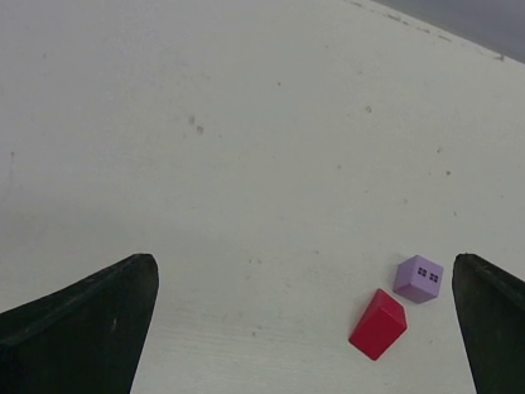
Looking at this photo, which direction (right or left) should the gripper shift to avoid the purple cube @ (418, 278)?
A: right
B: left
B
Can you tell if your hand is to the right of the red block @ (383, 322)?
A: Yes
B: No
B
